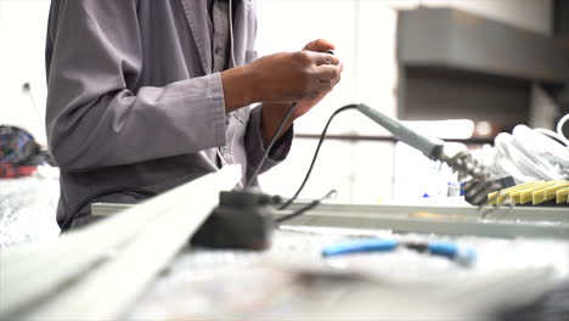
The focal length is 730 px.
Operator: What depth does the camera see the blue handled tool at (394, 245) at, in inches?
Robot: 28.2 inches
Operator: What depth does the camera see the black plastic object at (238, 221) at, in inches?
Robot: 29.3 inches
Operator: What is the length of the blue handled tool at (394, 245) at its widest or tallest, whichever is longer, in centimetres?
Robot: 14.6 centimetres
